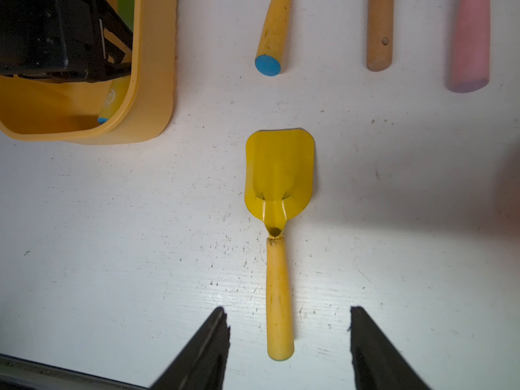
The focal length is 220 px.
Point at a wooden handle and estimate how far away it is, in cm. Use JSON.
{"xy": [280, 331], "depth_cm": 19.0}
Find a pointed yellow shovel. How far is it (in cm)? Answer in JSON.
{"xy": [280, 150], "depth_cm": 21.1}
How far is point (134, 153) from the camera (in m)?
0.251
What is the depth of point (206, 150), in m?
0.238
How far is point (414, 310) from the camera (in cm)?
19.8
